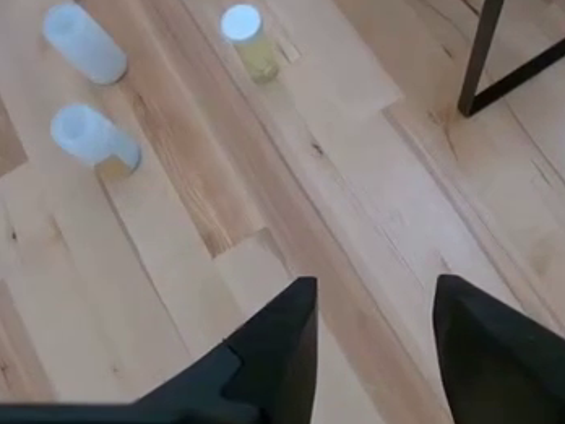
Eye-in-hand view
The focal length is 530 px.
The white labelled bottle @ (88, 135) is positioned to the gripper's left.
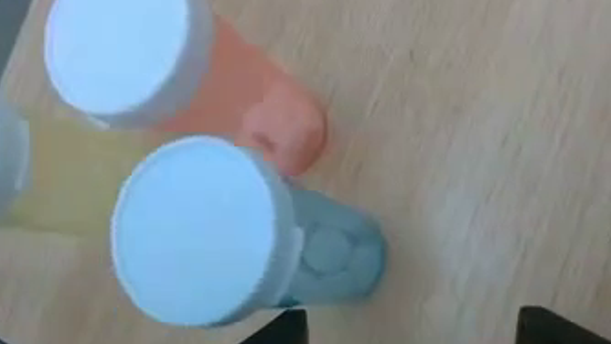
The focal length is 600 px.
The white cap @ (128, 19) is positioned to the gripper's left.
